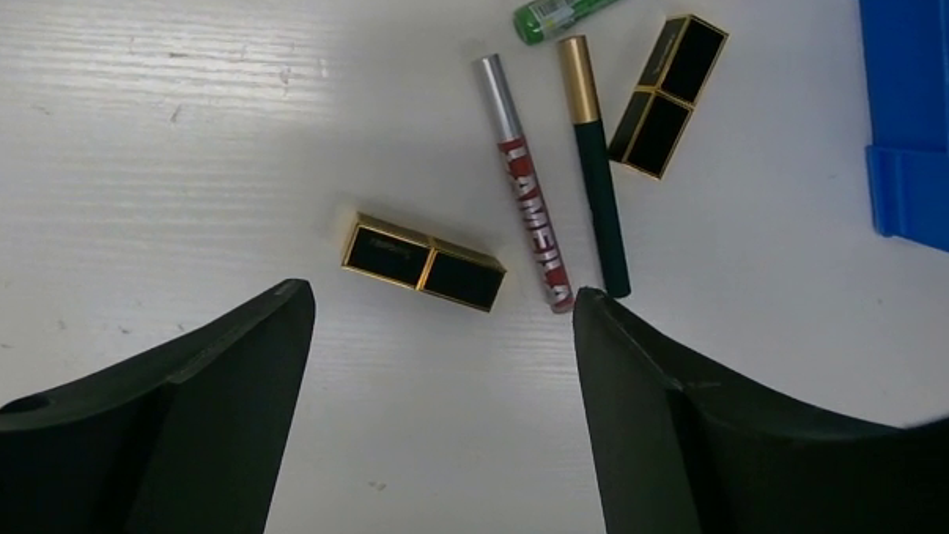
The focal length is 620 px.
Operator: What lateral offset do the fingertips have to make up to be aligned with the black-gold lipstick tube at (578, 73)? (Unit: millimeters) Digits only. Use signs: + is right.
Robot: 57
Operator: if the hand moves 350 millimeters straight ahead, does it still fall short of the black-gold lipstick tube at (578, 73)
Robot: Nope.
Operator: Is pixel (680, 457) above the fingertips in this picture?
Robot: Nope.
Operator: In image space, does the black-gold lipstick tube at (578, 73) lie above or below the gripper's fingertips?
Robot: Above.
